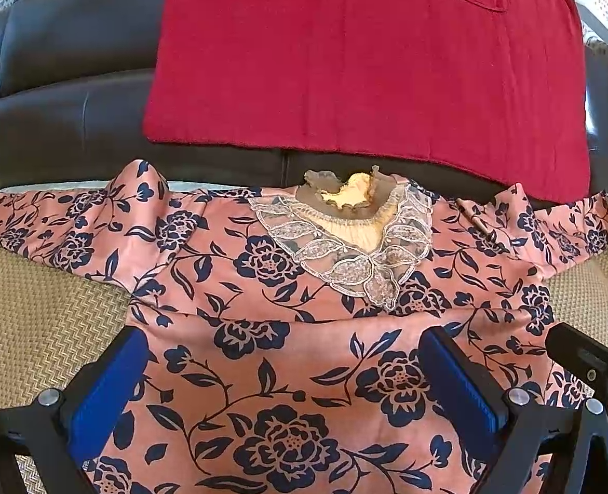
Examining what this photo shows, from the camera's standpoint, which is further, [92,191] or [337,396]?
[92,191]

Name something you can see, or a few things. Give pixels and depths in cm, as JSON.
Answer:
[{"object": "pink floral blouse", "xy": [283, 347], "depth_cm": 27.0}]

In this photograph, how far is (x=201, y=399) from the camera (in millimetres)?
235

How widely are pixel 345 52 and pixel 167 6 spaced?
32.1 cm

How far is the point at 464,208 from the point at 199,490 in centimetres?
48.0

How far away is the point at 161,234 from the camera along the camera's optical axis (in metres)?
0.338

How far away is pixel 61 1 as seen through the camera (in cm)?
35.8

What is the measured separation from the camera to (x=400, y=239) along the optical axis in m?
0.359

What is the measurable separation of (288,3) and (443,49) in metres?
0.268

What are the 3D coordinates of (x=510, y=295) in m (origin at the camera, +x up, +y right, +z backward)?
(-0.059, 0.242, -0.314)

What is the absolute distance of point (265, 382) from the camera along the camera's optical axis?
249 millimetres

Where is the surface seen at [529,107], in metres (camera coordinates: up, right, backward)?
(0.252, 0.432, -0.448)

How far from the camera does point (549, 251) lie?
381 millimetres

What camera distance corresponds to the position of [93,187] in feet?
1.459

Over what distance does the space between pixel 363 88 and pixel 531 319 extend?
39.5 centimetres

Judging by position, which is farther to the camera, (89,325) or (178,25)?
(178,25)

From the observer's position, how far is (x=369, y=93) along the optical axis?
1.457 ft

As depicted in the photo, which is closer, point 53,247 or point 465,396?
point 465,396
